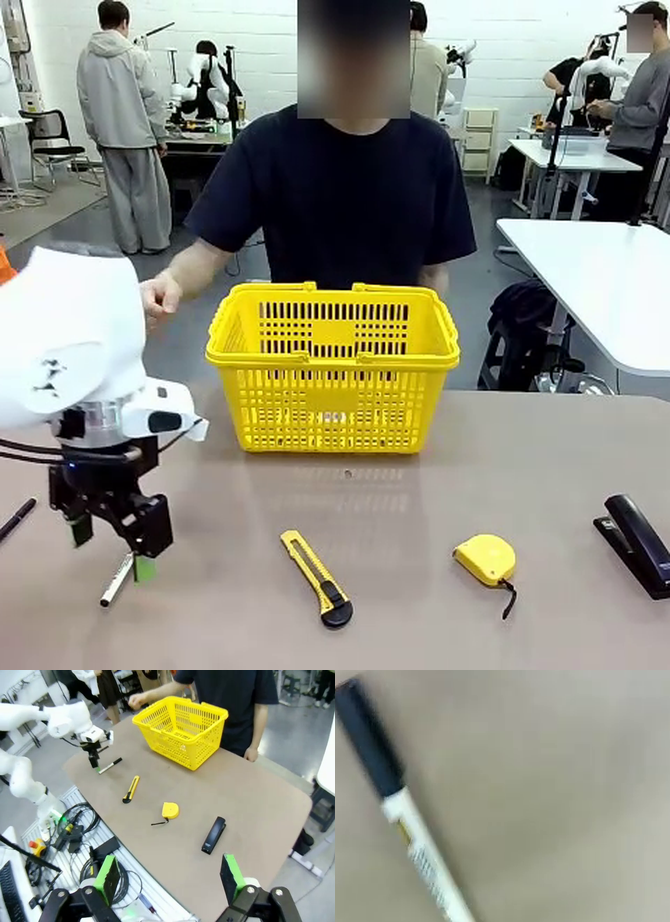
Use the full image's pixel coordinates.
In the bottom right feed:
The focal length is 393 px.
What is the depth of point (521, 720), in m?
0.15
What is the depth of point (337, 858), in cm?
18.6
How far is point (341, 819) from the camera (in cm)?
17.7
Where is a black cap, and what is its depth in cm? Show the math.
Position in the image: (366, 739)
Edges: (352, 746), (382, 731)
Size in the image = sqrt((382 - 352)**2 + (746 - 731)**2) = 34 px
Real size ~ 1.4 cm
Distance = focal length * real size / size in the image = 393 * 1.4 / 34 = 16.2 cm
